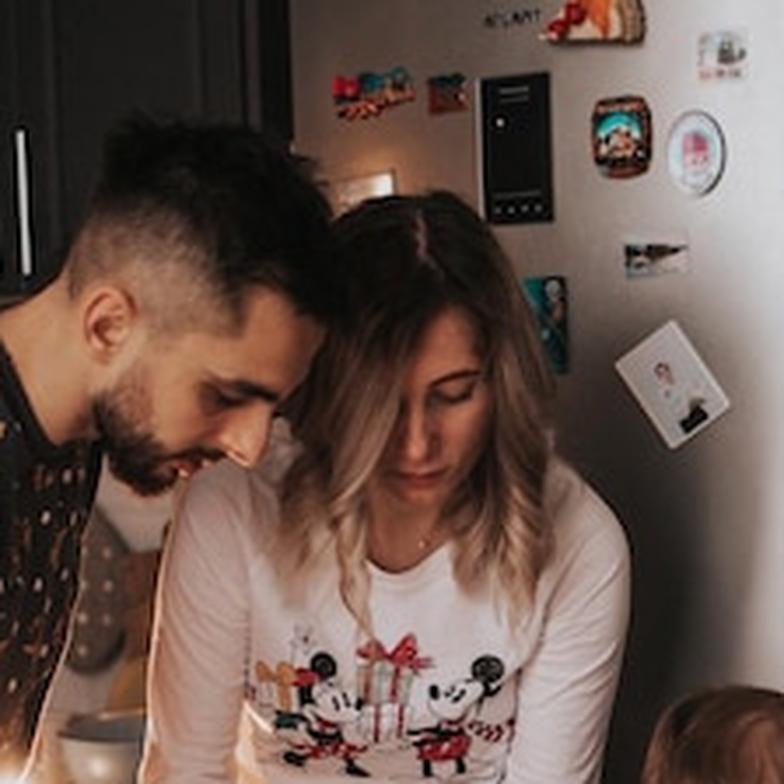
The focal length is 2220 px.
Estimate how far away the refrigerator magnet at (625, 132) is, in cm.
252.9
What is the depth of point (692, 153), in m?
2.496
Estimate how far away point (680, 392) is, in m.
2.529
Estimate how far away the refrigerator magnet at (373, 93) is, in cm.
268.6
